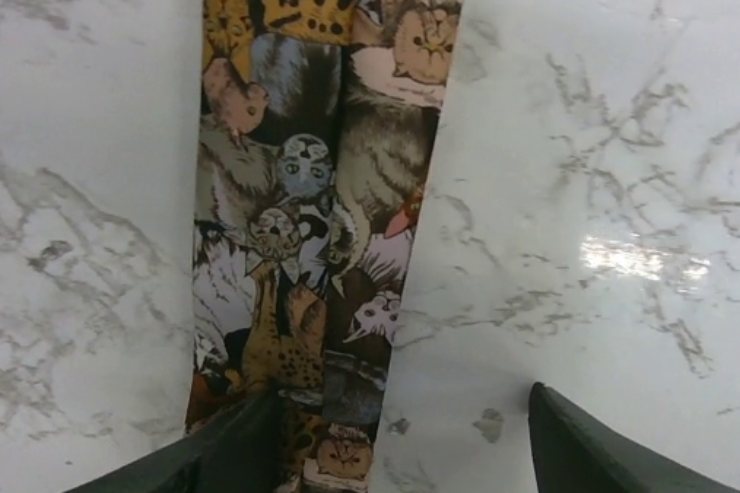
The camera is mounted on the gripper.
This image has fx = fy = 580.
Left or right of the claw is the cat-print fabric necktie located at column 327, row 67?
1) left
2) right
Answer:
1) left
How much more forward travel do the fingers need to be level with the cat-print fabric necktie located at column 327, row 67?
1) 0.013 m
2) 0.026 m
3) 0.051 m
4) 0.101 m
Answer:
2) 0.026 m
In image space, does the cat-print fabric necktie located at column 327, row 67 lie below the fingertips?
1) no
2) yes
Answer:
1) no
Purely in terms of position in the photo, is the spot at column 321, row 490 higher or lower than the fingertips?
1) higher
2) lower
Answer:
2) lower
